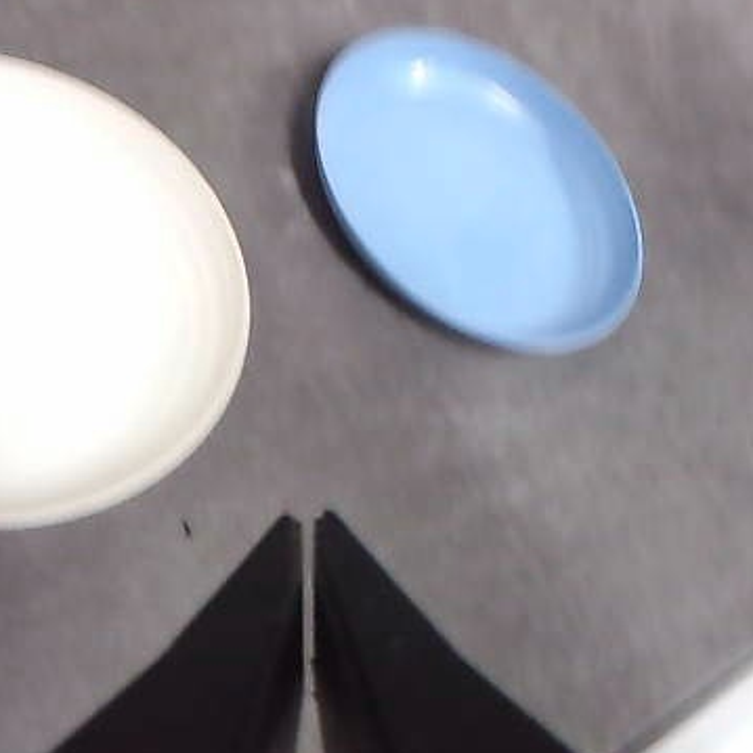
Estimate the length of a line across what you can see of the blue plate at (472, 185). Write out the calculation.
Real size: about 20.2 cm
Edge pixels: (340, 54), (614, 328)
Size in the image = sqrt((614 - 340)^2 + (328 - 54)^2) = 387 px
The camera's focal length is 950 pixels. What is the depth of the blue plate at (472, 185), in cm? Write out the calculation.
Depth = focal length * real size / size in the image = 950 * 20.2 / 387 = 49.6 cm
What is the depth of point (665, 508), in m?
0.475
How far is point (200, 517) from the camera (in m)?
0.371
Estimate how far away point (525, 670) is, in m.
0.398
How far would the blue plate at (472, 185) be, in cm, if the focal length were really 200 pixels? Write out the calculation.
Depth = focal length * real size / size in the image = 200 * 20.2 / 387 = 10.4 cm
